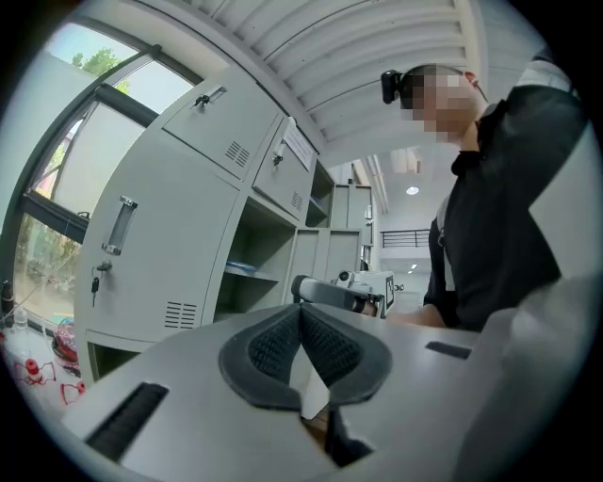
1. The point at (387, 180): more than 2000 millimetres from the lens or not?
a) Yes
b) No
a
2. What is the depth value of the point at (316, 270)?
a) 510 millimetres
b) 268 millimetres
c) 141 millimetres
d) 970 millimetres
a
3. Camera distance of the point at (390, 212)?
a) 5852 millimetres
b) 11119 millimetres
c) 21128 millimetres
a
4. Estimate the depth separation of the point at (381, 259) relative to the point at (302, 265).
a) 5400 millimetres
b) 3477 millimetres
a
5. What's the camera depth reading for the point at (214, 138)?
a) 161 millimetres
b) 313 millimetres
c) 83 millimetres
d) 42 millimetres
b
6. How far away does the point at (235, 118) sit from the point where this was shot?
a) 355 millimetres
b) 771 millimetres
c) 1676 millimetres
a
7. Based on this photo, what's the distance between the point at (390, 212) and the point at (214, 138)?
a) 1481 millimetres
b) 4217 millimetres
c) 7114 millimetres
d) 2499 millimetres
c
